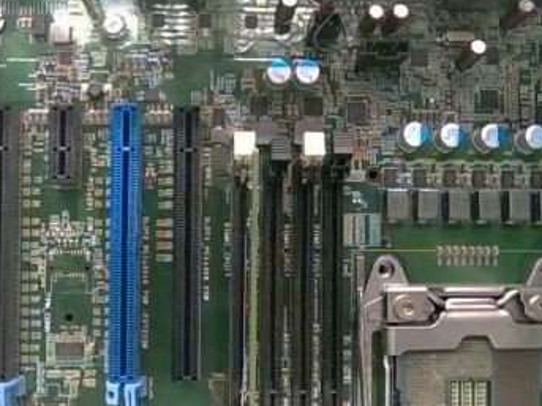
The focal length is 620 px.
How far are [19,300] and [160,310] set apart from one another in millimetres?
48

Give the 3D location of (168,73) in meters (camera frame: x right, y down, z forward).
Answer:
(-0.036, -0.045, 0.216)

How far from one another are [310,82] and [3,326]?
0.13 metres

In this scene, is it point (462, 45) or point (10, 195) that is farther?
point (462, 45)

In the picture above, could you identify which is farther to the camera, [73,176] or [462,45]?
[462,45]

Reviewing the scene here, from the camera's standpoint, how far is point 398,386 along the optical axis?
21.1 centimetres

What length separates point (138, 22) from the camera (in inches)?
8.55

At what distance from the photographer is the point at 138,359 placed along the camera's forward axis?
7.91 inches

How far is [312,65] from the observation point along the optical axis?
212 mm

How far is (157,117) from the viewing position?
21.4 centimetres

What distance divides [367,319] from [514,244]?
0.192ft

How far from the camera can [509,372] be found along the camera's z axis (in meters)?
0.21

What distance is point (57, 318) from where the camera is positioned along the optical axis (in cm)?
20.4

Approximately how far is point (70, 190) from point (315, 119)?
0.09 m

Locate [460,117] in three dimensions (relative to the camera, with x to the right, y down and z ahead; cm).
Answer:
(6.6, -2.9, 22.5)

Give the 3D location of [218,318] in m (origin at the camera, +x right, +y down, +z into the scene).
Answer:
(-0.018, 0.039, 0.210)

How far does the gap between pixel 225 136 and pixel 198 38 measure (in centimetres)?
3.6

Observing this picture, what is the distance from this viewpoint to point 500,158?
225mm

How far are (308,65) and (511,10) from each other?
0.243ft

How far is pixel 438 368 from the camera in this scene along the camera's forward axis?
213 mm

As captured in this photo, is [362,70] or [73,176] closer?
[73,176]
